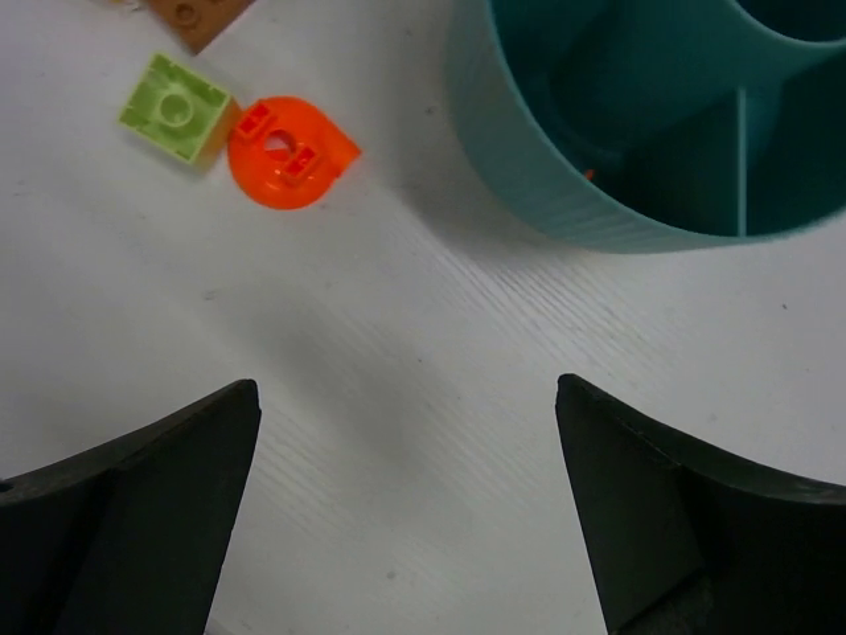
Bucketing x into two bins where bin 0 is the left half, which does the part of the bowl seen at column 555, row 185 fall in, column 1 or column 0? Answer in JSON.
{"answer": "column 1"}

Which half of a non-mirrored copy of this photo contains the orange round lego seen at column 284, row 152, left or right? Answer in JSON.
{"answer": "left"}

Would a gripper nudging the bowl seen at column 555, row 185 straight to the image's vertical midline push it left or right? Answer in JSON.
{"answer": "left"}

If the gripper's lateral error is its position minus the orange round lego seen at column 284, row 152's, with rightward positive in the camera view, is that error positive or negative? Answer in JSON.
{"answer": "positive"}

